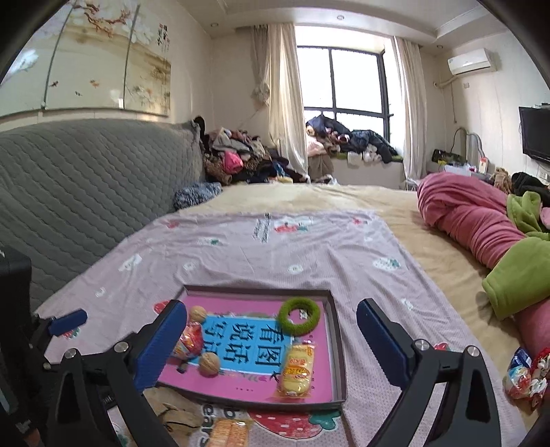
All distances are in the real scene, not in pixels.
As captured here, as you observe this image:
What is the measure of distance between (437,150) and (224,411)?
3426mm

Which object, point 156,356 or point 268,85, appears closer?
point 156,356

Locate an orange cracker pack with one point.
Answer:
(229, 433)

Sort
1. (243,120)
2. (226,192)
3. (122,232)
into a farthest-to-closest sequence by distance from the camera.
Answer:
(243,120), (226,192), (122,232)

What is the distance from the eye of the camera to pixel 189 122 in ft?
5.030

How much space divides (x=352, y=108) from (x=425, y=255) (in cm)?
316.2

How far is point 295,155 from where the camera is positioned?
225.9cm

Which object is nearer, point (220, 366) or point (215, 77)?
point (220, 366)

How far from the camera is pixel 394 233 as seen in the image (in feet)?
2.207

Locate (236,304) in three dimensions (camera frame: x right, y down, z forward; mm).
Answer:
(-72, 127, 400)

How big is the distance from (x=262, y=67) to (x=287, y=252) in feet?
8.485

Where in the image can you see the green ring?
(298, 316)

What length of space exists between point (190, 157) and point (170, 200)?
1.373 feet

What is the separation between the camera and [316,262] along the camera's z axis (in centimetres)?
51.2

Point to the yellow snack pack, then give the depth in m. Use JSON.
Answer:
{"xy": [296, 370], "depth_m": 0.238}

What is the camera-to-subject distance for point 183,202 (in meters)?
1.153

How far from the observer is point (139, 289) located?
433 mm

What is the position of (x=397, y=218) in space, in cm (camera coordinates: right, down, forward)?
(55.4, -9.9, 81.9)

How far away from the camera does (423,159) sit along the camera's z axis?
224.7cm

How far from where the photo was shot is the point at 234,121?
231.3 cm
